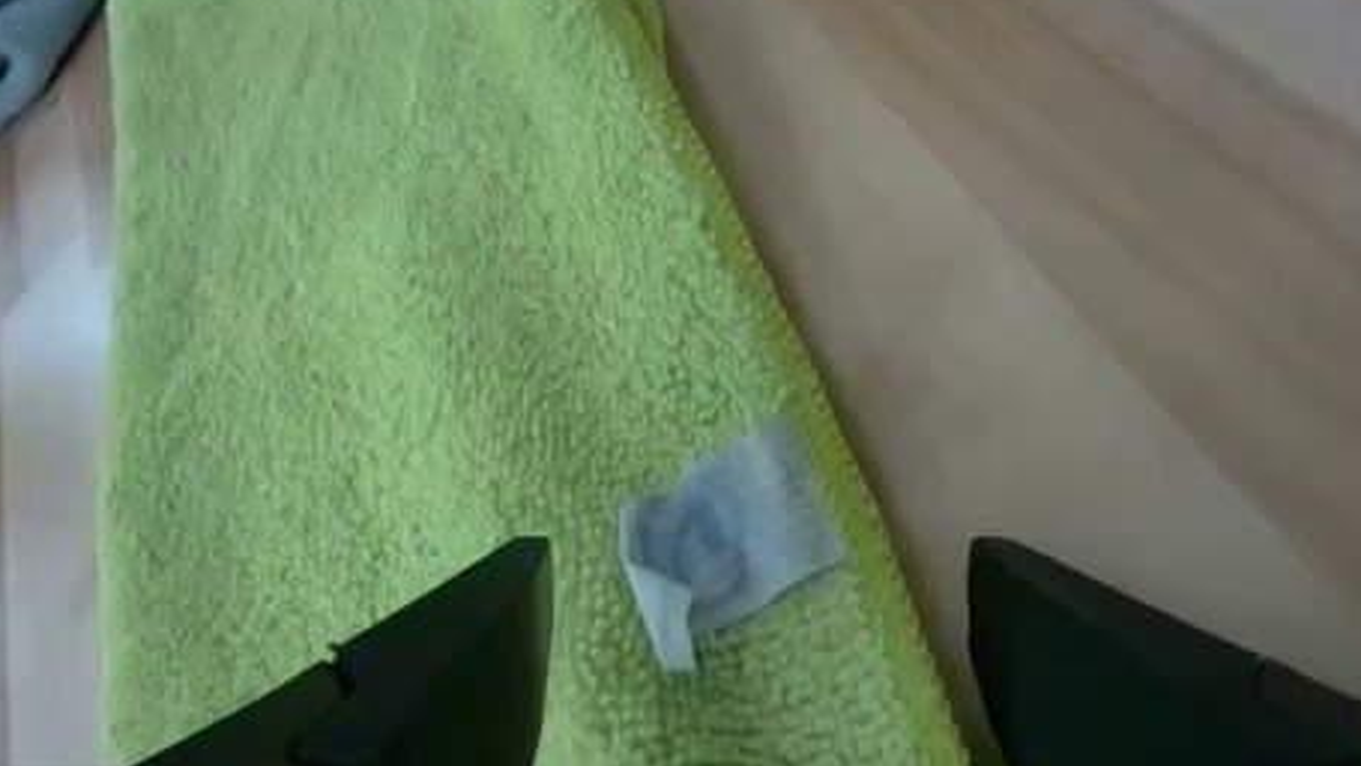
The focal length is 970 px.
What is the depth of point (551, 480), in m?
0.138
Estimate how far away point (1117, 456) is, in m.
0.103
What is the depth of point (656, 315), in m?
0.136
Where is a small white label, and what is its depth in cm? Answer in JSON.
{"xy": [722, 534], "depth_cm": 12.1}
